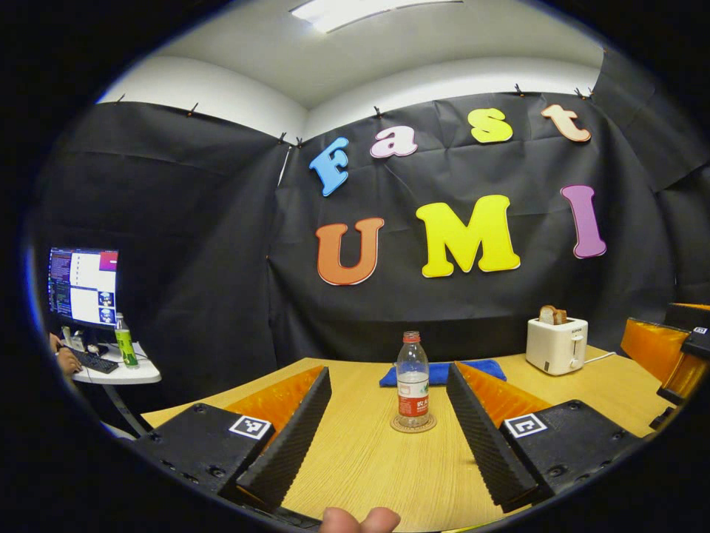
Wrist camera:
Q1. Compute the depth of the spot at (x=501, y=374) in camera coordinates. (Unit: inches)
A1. Estimated at 17.6 inches.

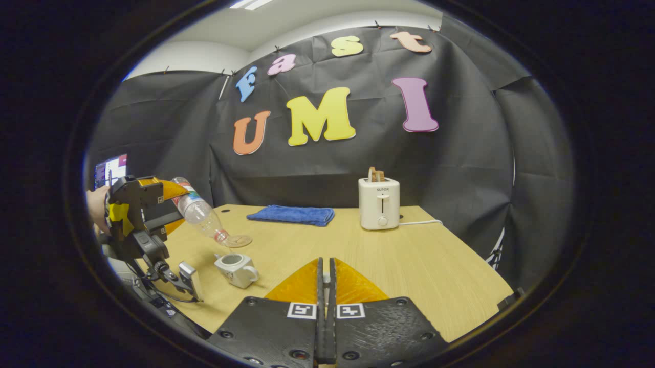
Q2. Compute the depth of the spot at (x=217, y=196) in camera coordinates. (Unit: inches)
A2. Estimated at 39.9 inches.

